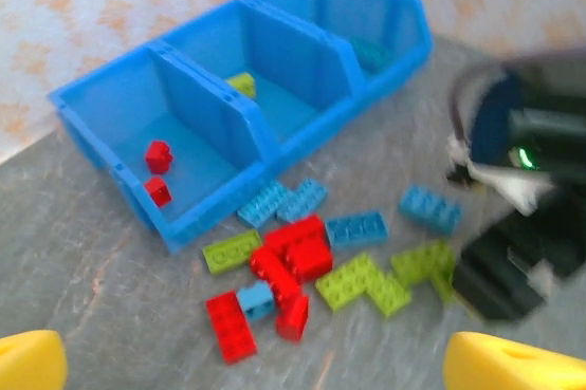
As the crow flies, the bin near (211, 100) to the red brick near (290, 259) is 205 millimeters.
In reality, the red brick is 48 millimeters wide.
